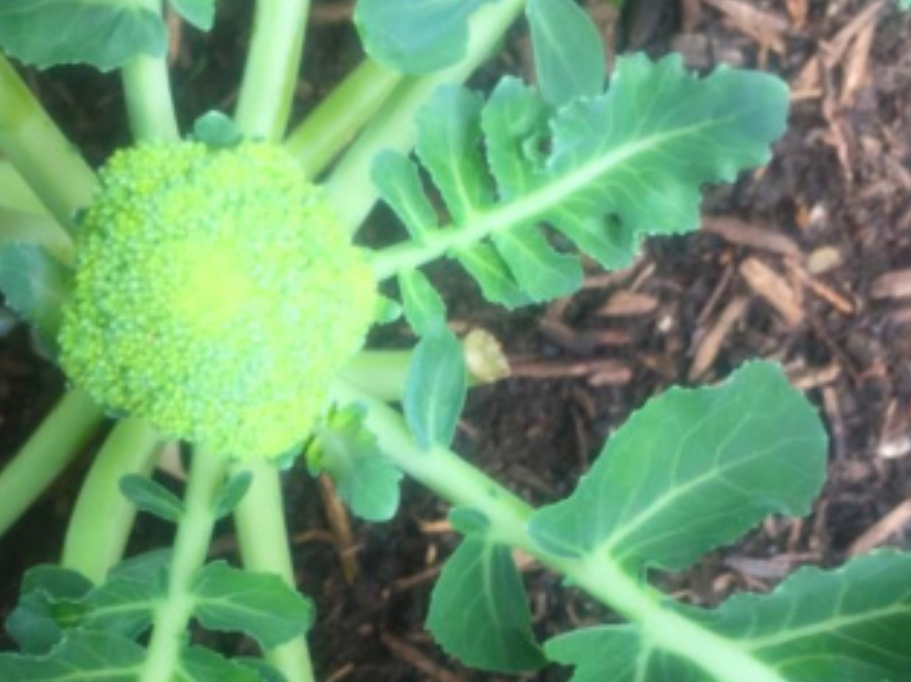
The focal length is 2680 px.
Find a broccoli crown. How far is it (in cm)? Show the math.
Location: (213, 297)
Edge pixels: (129, 146), (297, 445)
Span in the image = √((297 − 129)² + (445 − 146)²) = 343 px
Actual span ≈ 7.2 cm
Distance from the camera = focal length × actual span ÷ span in the image = 2680 × 7.2 ÷ 343 = 56.3 cm
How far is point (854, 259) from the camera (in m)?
0.716
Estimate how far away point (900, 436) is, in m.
0.713
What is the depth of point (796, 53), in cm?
72.1
